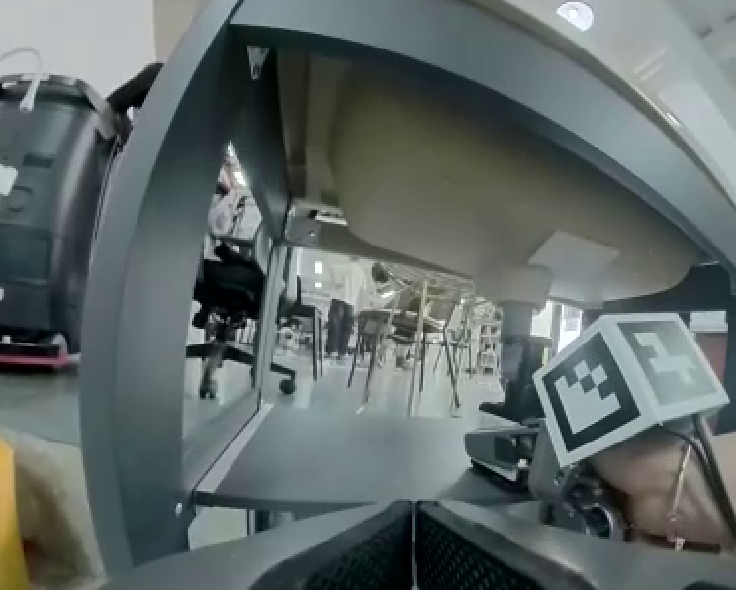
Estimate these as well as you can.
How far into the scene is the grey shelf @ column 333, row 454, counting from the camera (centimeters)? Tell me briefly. The distance between the lens and the grey shelf @ column 333, row 454 is 27 cm.
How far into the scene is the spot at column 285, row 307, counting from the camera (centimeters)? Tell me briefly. The distance between the lens and the spot at column 285, row 307 is 121 cm.
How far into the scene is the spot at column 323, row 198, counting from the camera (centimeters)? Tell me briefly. The distance between the lens and the spot at column 323, row 198 is 46 cm.
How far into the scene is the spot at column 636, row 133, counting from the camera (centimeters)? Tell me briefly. The distance between the lens and the spot at column 636, row 133 is 16 cm.
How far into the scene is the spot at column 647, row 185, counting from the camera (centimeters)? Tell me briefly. The distance between the lens and the spot at column 647, row 185 is 16 cm.
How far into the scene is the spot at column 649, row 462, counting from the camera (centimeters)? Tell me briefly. The distance between the lens and the spot at column 649, row 462 is 11 cm.
